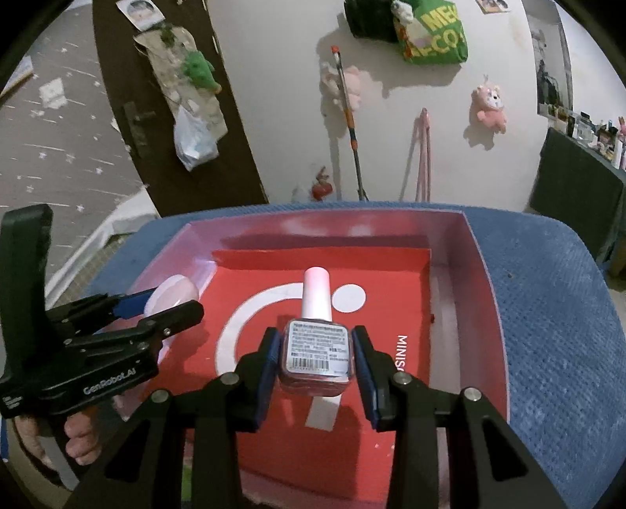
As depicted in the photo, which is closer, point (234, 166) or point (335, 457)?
point (335, 457)

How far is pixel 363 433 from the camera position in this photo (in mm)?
129

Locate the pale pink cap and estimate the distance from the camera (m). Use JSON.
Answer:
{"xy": [316, 294], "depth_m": 0.135}

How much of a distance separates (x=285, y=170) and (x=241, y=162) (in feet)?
0.96

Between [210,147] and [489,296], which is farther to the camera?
[210,147]

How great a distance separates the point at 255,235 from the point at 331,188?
4.118 feet

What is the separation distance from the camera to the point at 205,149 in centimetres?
93.6

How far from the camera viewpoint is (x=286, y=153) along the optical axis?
55.88 inches

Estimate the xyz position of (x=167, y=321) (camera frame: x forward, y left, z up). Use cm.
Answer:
(13.4, 9.6, -4.2)

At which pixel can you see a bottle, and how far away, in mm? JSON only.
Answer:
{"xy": [317, 345], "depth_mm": 103}

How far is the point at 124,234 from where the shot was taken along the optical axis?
25.85 inches

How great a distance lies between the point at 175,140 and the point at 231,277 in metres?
0.94

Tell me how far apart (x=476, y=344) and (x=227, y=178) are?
1.38 meters

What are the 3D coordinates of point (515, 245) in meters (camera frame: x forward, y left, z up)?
(0.226, -0.257, 0.017)

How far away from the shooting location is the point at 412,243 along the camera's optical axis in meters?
0.22

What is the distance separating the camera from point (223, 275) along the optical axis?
0.29 m

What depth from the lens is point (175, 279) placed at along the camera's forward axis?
172 mm

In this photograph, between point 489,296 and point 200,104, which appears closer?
point 489,296

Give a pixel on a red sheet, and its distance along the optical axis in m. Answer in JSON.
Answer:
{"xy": [393, 314], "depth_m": 0.199}

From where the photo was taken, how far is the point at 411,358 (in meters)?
0.16
